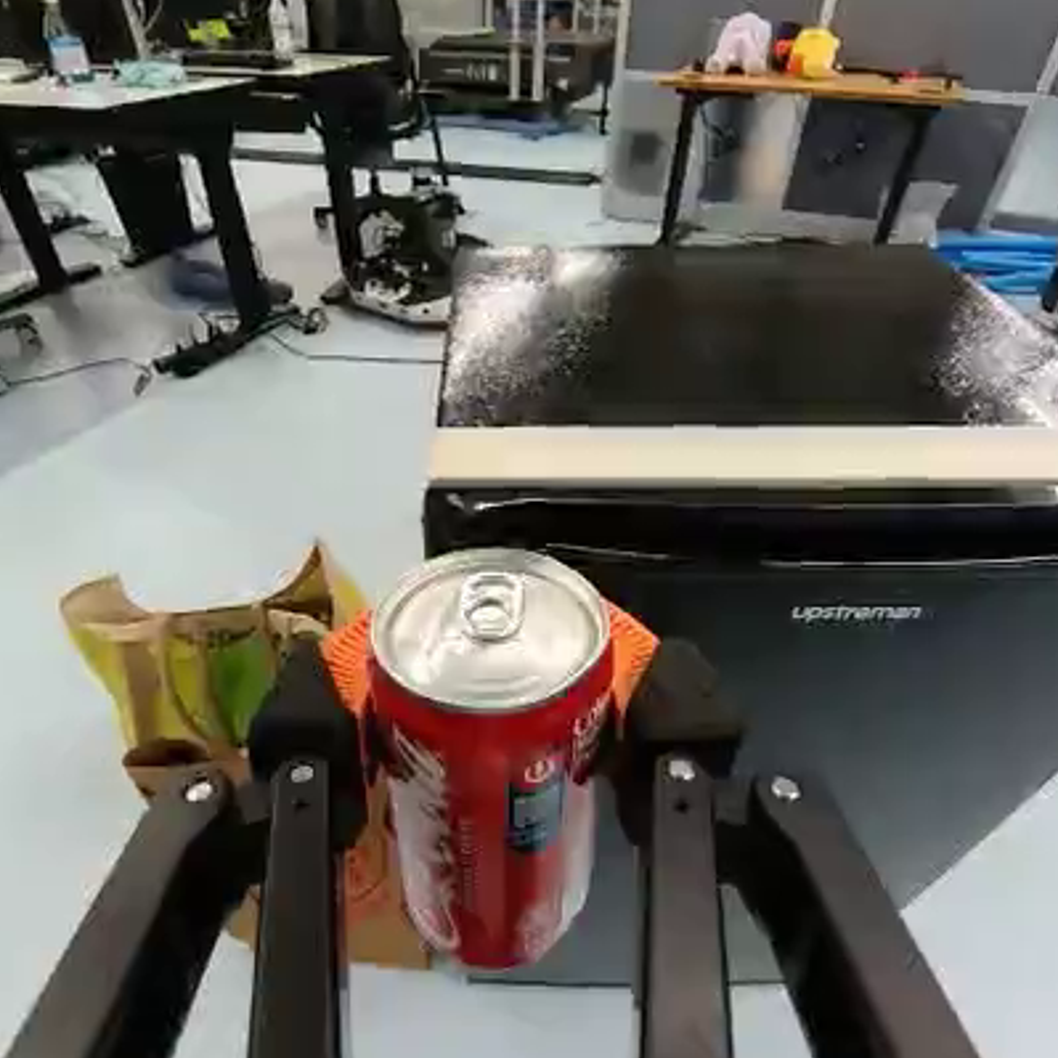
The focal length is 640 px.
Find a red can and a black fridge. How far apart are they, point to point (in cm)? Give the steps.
Red can: pixel (494, 664), depth ≈ 13.9 cm
Black fridge: pixel (934, 544), depth ≈ 33.8 cm
Offset across the image ≈ 23.7 cm
Depth offset = 33.8 − 13.9 = 19.9 cm
Straight-line distance = √(offset across the image² + depth offset²) = √(23.7² + 19.9²) = 30.9 cm
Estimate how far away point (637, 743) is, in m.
0.133
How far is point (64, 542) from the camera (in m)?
1.486
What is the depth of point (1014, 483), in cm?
33.9
